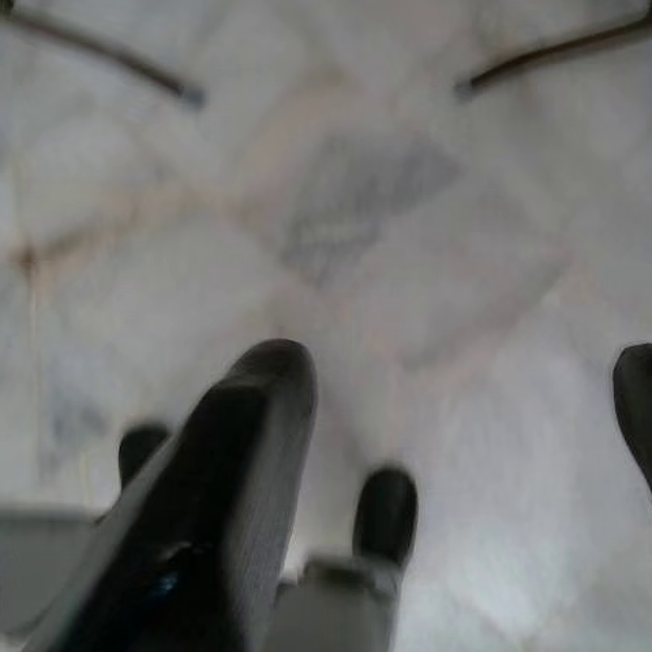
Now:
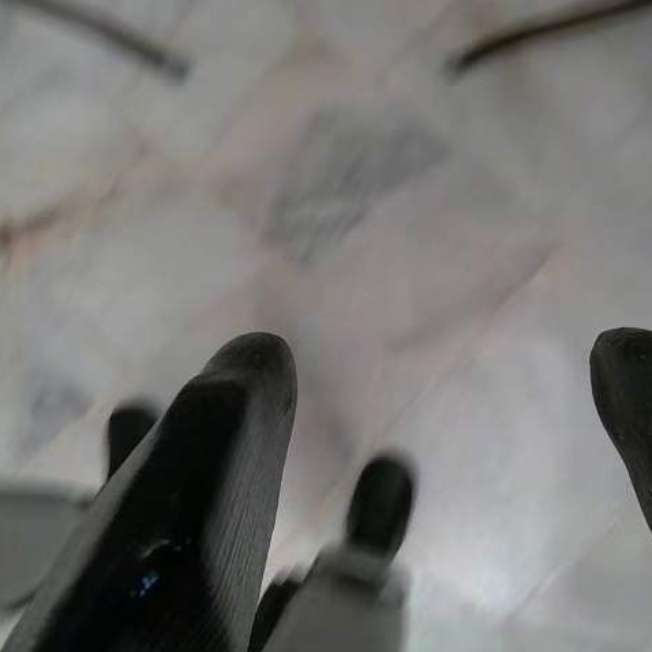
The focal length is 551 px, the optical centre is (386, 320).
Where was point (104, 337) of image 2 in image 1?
[124, 358]
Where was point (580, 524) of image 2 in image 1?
[598, 540]
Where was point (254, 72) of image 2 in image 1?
[268, 99]
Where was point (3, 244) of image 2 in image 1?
[26, 269]
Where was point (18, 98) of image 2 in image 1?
[41, 128]
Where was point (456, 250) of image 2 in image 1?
[469, 268]
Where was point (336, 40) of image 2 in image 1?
[347, 66]
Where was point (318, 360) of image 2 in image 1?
[334, 379]
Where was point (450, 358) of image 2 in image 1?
[465, 374]
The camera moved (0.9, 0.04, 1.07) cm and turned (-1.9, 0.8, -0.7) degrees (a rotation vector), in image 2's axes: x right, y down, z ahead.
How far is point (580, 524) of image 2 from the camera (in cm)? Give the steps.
In image 1: (598, 540)
Lens distortion: small
Corrected for the turn = (598, 540) rotated by (1.9, -0.8, 0.7) degrees = (584, 520)
Disparity in x = 584 - 580 = 4 px, too small to triangulate
Estimated depth ≈ 63.2 cm
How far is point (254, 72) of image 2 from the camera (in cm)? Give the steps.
In image 1: (268, 99)
Lens distortion: small
Corrected for the turn = (268, 99) rotated by (1.9, -0.8, 0.7) degrees = (261, 75)
Disparity in x = 261 - 254 = 7 px, too small to triangulate
Estimated depth ≈ 79.1 cm
